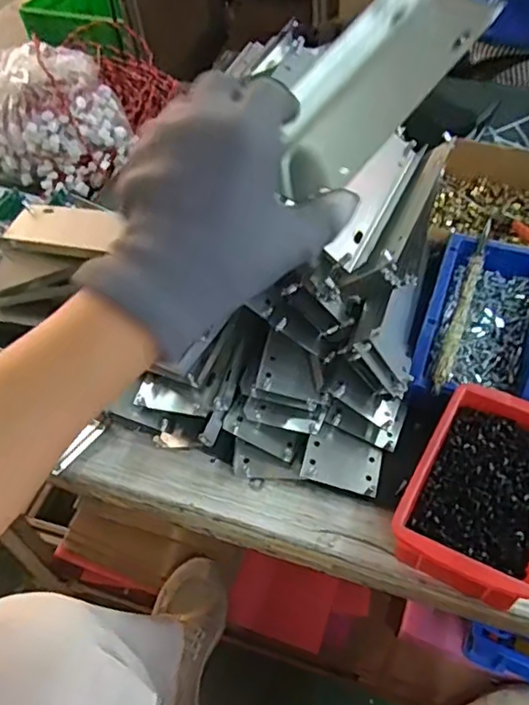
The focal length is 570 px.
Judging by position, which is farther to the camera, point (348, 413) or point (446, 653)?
point (446, 653)

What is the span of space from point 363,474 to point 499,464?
10.2cm

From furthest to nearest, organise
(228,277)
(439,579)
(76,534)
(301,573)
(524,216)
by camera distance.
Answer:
(76,534), (301,573), (524,216), (439,579), (228,277)

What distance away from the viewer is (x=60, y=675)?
0.961 feet

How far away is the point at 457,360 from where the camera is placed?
48.8 cm

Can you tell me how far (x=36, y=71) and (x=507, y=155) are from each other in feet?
2.072

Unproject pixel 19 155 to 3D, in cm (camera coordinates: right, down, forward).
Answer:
(-34.9, -28.0, 84.4)

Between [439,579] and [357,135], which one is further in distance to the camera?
[439,579]

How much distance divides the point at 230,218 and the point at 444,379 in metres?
0.261

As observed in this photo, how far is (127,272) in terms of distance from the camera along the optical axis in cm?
27.1

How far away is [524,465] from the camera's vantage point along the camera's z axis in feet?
1.329

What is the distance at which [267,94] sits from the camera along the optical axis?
287 mm

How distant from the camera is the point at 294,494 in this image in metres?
0.441

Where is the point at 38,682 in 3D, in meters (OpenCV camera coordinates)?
(-0.116, 0.170, 0.290)

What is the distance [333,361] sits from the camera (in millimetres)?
454

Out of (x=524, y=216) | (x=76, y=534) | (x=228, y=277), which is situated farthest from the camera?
(x=76, y=534)

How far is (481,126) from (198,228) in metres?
0.662

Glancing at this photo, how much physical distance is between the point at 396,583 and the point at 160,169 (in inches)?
12.17

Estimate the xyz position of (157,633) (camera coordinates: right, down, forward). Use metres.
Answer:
(-0.103, 0.271, 0.542)

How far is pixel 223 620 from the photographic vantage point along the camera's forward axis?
0.705 m

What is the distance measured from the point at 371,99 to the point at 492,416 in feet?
0.812

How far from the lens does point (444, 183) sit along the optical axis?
66.0 centimetres

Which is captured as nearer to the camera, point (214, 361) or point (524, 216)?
point (214, 361)
